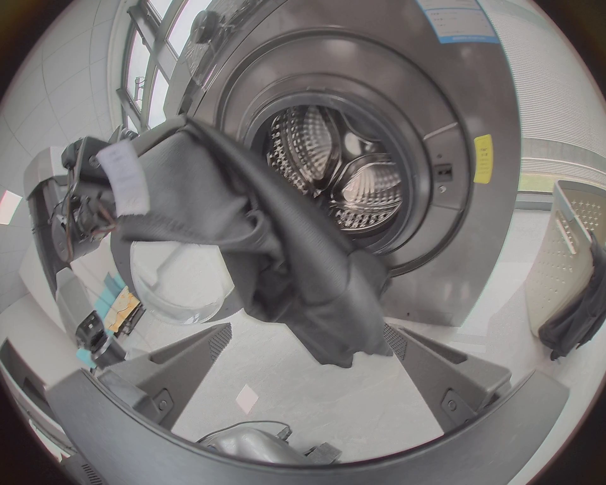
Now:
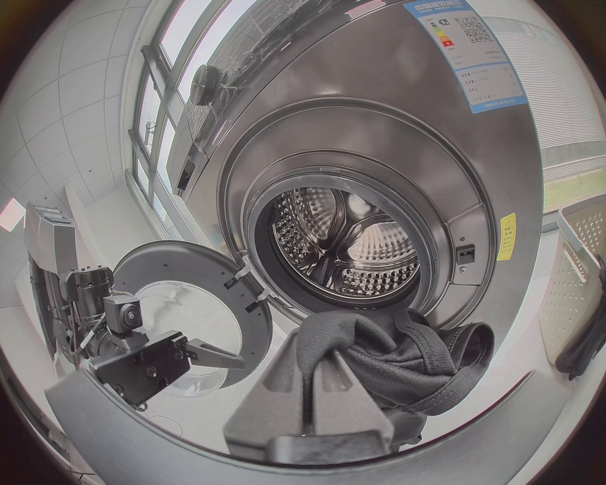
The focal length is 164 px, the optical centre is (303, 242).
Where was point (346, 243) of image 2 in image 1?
[340, 182]
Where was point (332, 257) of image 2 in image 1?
[327, 197]
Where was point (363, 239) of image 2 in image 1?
[358, 181]
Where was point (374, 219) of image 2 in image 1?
[368, 158]
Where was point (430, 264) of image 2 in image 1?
[409, 179]
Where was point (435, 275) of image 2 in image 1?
[415, 192]
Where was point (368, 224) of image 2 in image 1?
[362, 164]
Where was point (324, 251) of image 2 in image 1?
[319, 191]
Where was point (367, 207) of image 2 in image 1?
[362, 147]
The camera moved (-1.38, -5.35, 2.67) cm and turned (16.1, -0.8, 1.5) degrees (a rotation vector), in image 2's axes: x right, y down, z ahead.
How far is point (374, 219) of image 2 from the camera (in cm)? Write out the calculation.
In image 1: (368, 158)
Lens distortion: too large to triangulate
Estimated depth ≈ 47.1 cm
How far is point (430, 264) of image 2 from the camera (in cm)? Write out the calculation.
In image 1: (409, 179)
Lens distortion: too large to triangulate
Estimated depth ≈ 16.3 cm
